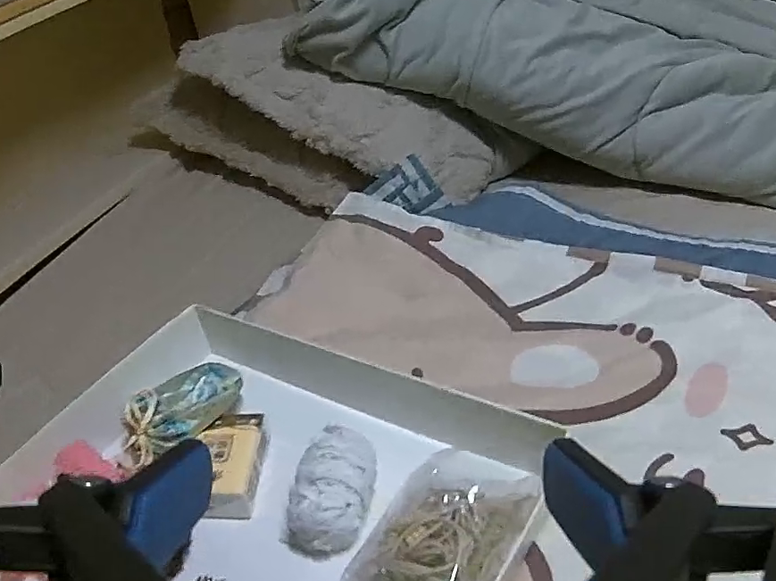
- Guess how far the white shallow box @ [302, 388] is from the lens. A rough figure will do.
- About 0.50 m.
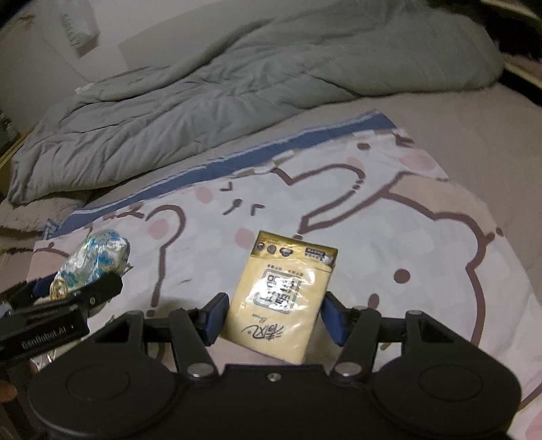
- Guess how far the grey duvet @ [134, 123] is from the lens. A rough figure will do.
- About 0.58 m.
